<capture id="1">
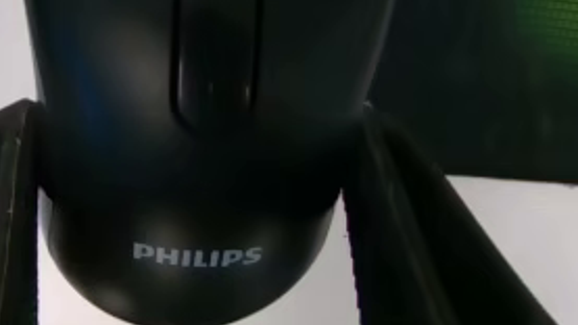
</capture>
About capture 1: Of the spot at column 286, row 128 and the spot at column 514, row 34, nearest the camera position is the spot at column 286, row 128.
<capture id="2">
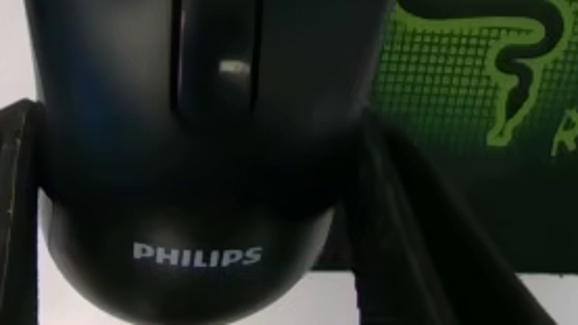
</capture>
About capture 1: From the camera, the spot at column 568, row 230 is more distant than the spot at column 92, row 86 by 28.1 centimeters.
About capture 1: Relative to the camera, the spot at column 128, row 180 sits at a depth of 9.9 centimeters.
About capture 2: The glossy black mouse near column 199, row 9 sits 9.0 centimeters from the camera.
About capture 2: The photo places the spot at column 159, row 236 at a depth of 10.3 centimeters.
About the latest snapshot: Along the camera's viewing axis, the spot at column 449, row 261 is 10.0 centimeters out.
